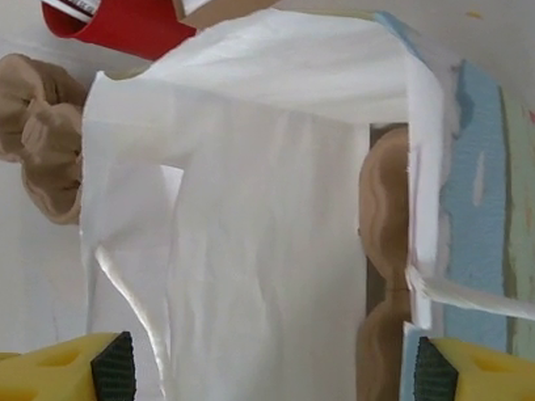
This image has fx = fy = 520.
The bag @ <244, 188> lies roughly 177 mm from the fingertips.
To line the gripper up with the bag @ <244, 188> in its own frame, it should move 15 mm left and 55 mm down.
